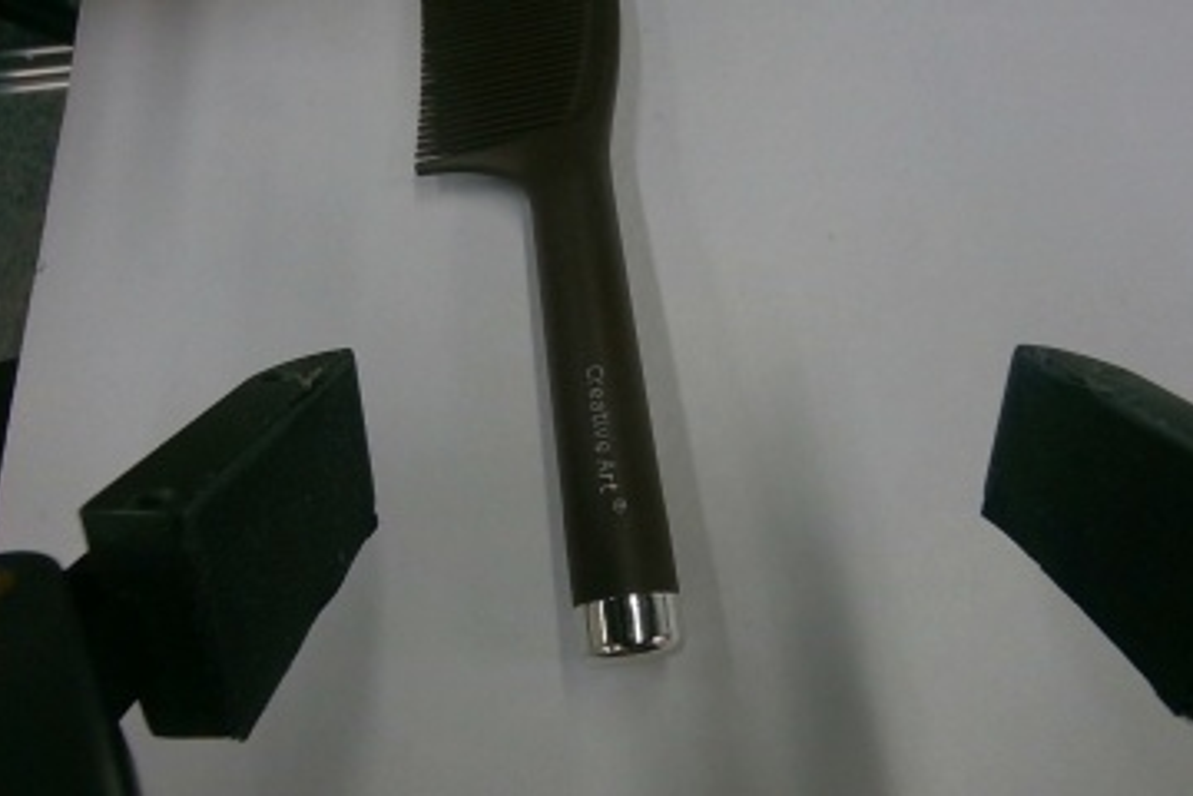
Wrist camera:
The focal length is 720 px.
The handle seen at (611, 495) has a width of 0.018 m.
